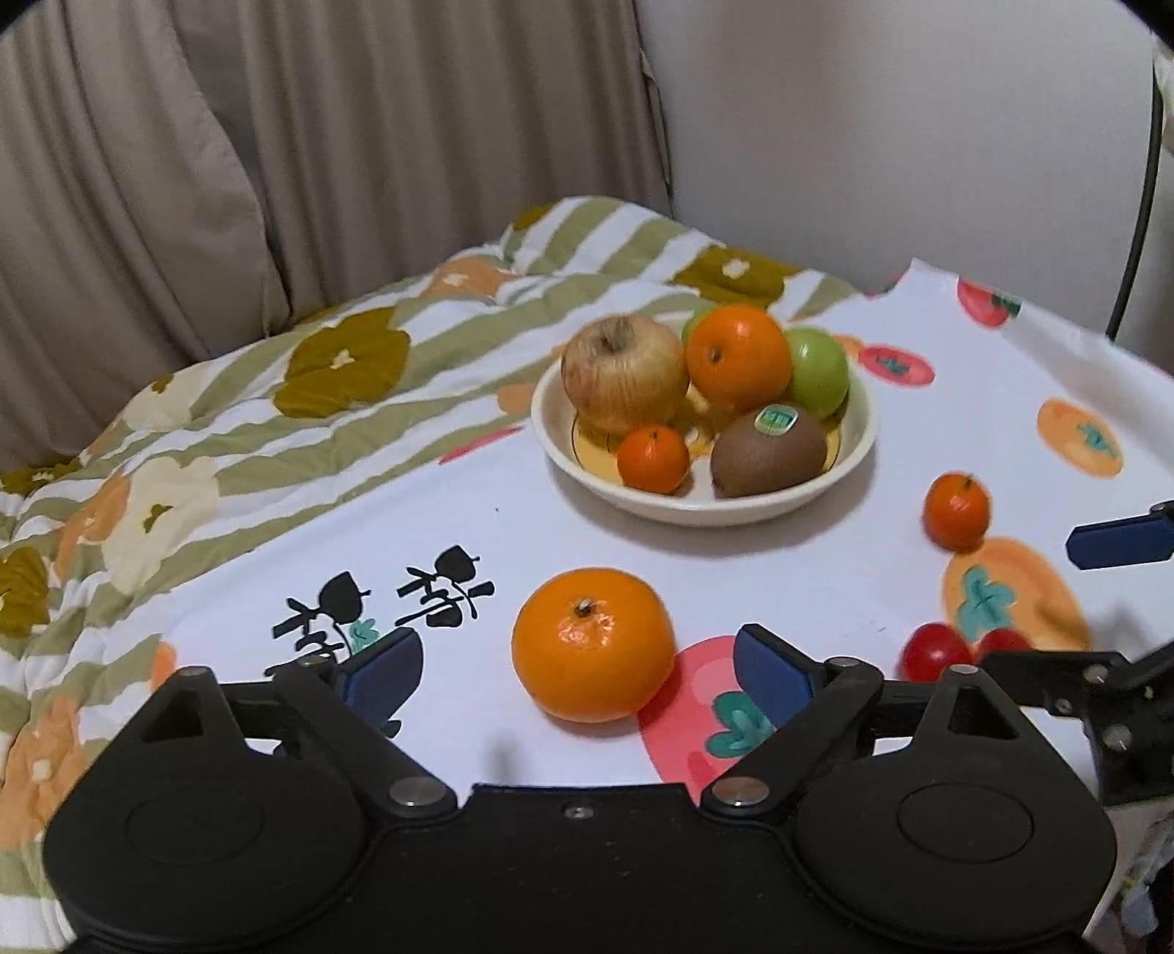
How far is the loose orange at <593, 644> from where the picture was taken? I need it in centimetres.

18.5

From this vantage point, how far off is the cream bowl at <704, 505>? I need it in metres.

0.235

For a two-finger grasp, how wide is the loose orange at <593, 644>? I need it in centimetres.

6.1

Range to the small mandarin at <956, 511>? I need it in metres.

0.223

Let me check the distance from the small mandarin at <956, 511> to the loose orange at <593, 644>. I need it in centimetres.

19.0

